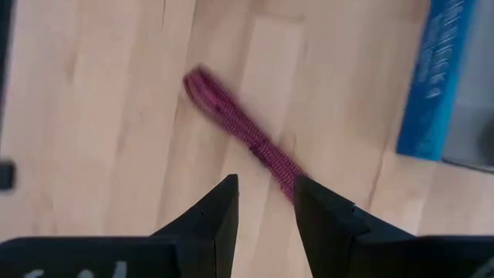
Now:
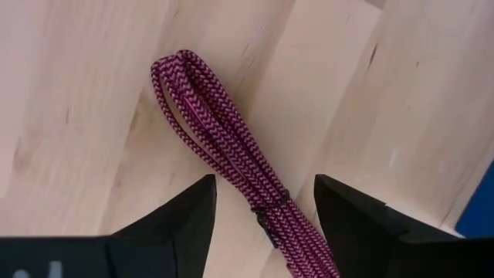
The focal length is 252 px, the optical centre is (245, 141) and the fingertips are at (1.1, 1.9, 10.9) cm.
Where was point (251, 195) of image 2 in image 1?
[248, 141]
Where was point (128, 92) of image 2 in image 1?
[171, 95]
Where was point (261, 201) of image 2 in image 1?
[255, 143]
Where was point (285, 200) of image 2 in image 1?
[269, 141]
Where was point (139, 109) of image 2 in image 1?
[178, 104]
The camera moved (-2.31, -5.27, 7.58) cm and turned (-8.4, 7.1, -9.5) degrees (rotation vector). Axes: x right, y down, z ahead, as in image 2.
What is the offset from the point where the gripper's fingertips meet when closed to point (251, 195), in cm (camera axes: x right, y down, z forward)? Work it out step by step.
Match in image 1: (248, 141)
Lens distortion: small
With the camera's turn undone = (248, 141) rotated by (8.4, -7.1, 9.5) degrees = (220, 102)
Parallax in y = 102 - 195 = -93 px
Pixels from centre = 102 - 141 = -39 px
Depth = (focal length * move down - pixels from centre * move ahead) / parallax = (252 * (-5.27) - (-39) * 7.58) / (-93) = (-1328.04 - (-295.62)) / (-93) = -1032.42 / (-93) = 11.1 cm
Right of the camera = (x - centre x) * depth / focal length = (251 - 245) * 11.1 / 252 = 0.3 cm
Down from the camera = (y - centre y) * depth / focal length = (195 - 141) * 11.1 / 252 = 2.4 cm
Offset = (right, down, depth) - fingertips = (0.3, 2.4, 11.1) - (1.1, 1.9, 10.9) = (-0.8, 0.5, 0.2) cm
Would the fingertips close on that exact spot? yes
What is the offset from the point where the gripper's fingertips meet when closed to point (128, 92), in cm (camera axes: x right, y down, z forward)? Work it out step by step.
Match in image 1: (171, 95)
Lens distortion: small
With the camera's turn undone = (171, 95) rotated by (8.4, -7.1, 9.5) degrees = (144, 37)
Parallax in y = 37 - 92 = -55 px
Pixels from centre = 37 - 141 = -104 px
Depth = (focal length * move down - pixels from centre * move ahead) / parallax = (252 * (-5.27) - (-104) * 7.58) / (-55) = (-1328.04 - (-788.32)) / (-55) = -539.72 / (-55) = 9.8 cm
Right of the camera = (x - centre x) * depth / focal length = (128 - 245) * 9.8 / 252 = -4.6 cm
Down from the camera = (y - centre y) * depth / focal length = (92 - 141) * 9.8 / 252 = -1.9 cm
Offset = (right, down, depth) - fingertips = (-4.6, -1.9, 9.8) - (1.1, 1.9, 10.9) = (-5.7, -3.8, -1.1) cm
Would the fingertips close on that exact spot? no
